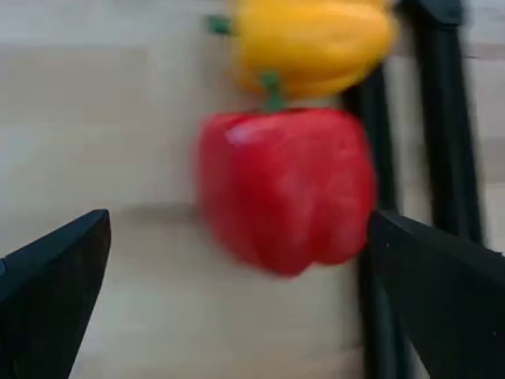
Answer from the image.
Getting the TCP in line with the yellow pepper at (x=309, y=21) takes 3.1cm right and 5.7cm up.
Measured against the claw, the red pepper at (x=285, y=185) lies right.
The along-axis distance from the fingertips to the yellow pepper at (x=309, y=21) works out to 8.2cm.
